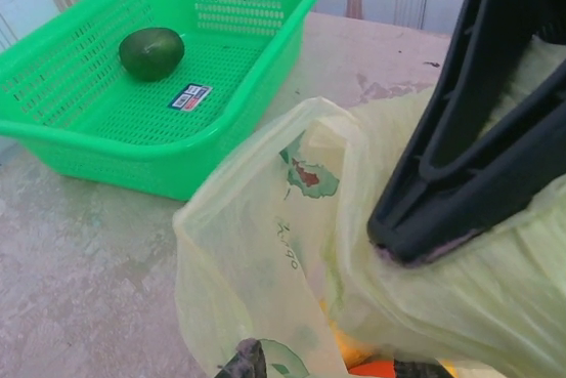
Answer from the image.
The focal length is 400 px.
the dark green fruit seen at x=150, y=52 / the green basket seen at x=96, y=124 distance (millimetres) ... 110
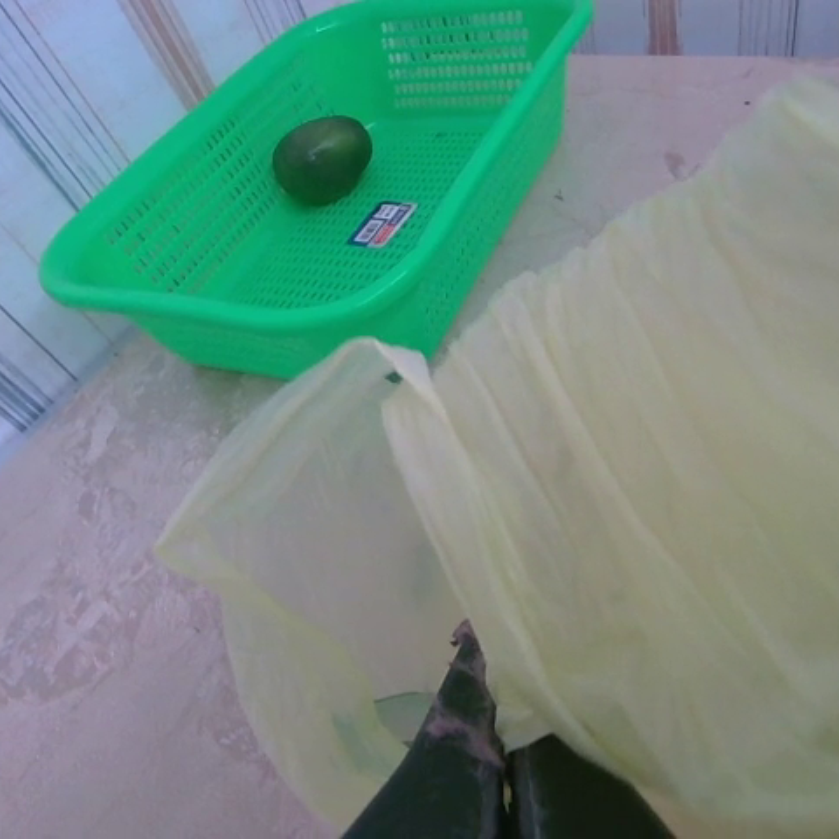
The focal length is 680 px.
the plastic bag seen at x=647, y=533 / the dark green fruit seen at x=320, y=158 distance (millimetres) ... 503
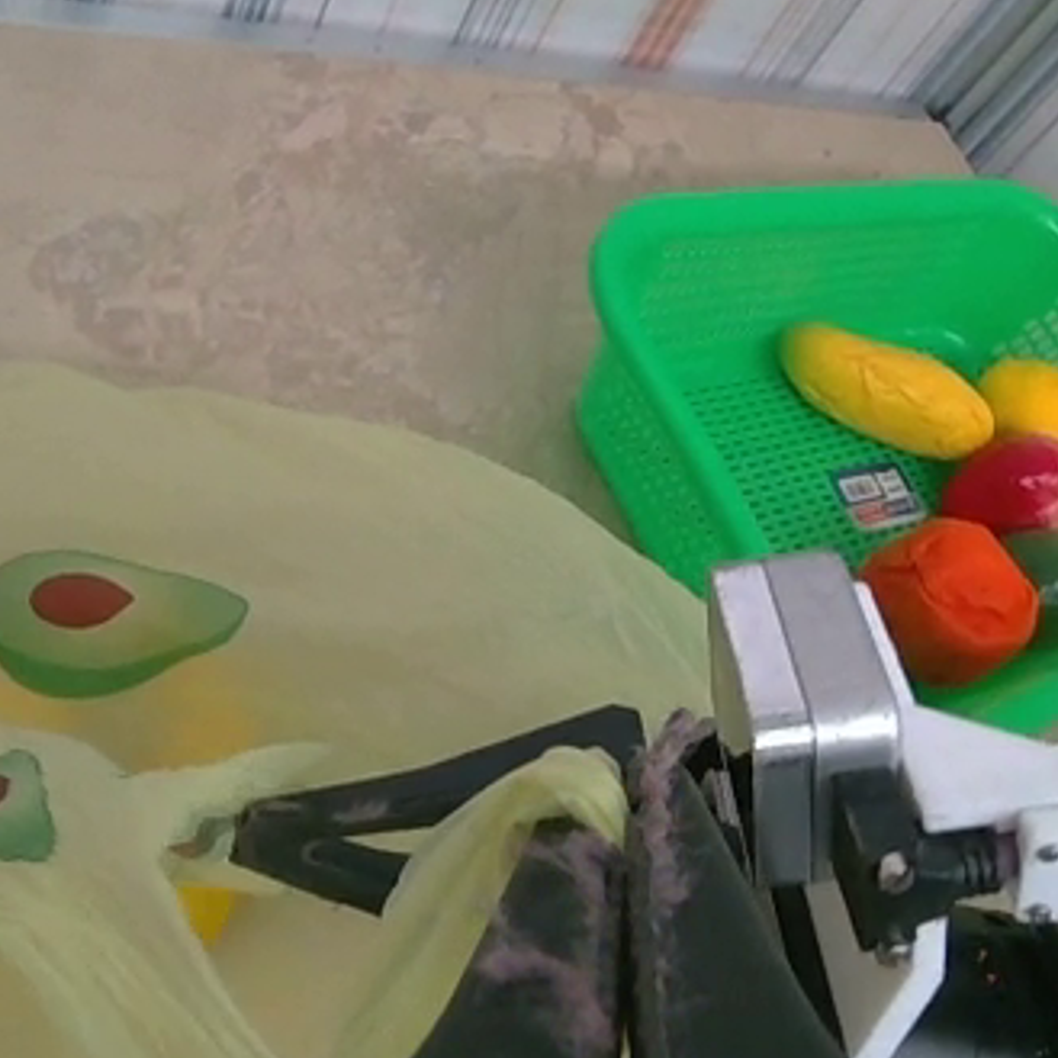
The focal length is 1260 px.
the basket seen at x=969, y=271 / the yellow fruit seen at x=895, y=397 distance (millimetres) ... 130
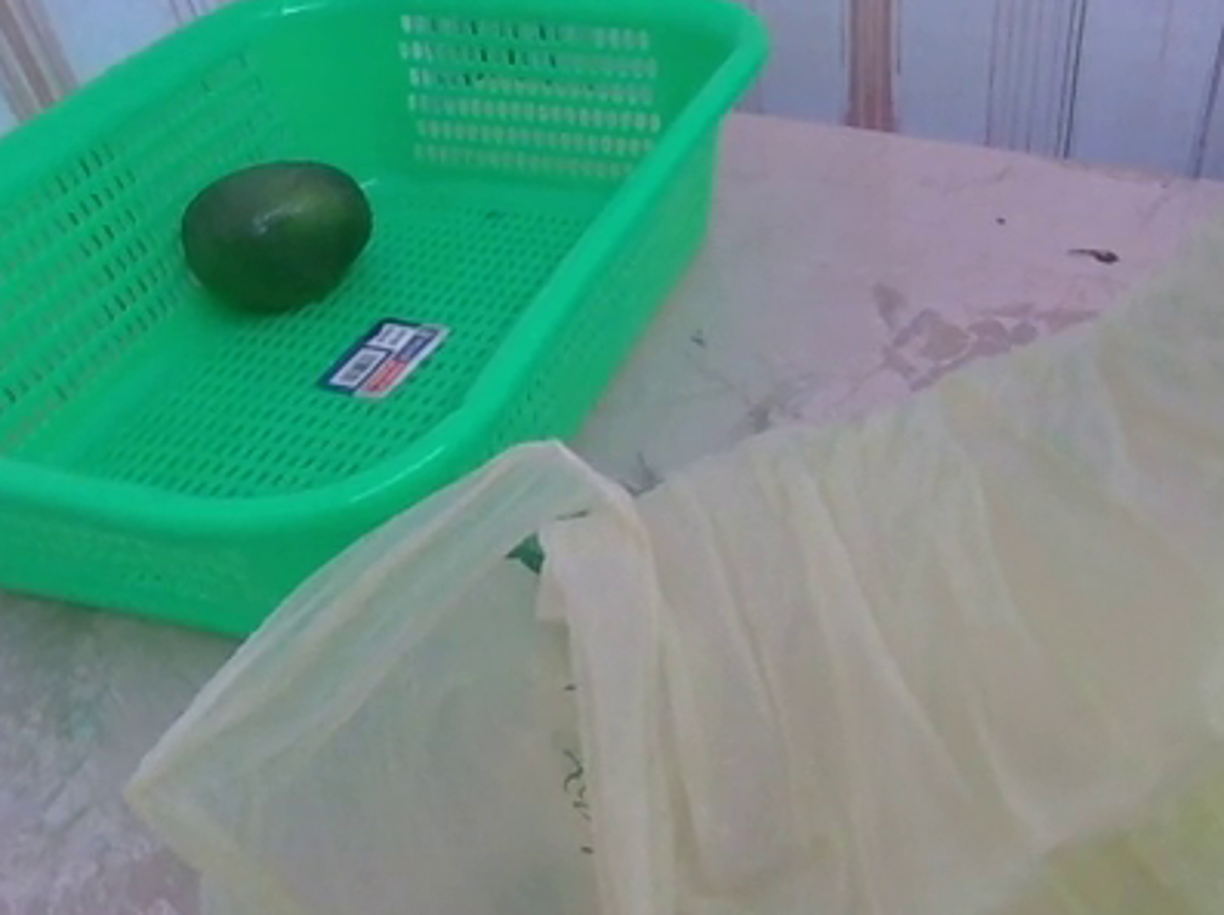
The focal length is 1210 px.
the dark green fruit seen at x=272, y=235 / the plastic bag seen at x=1096, y=861 distance (millimetres) ... 519
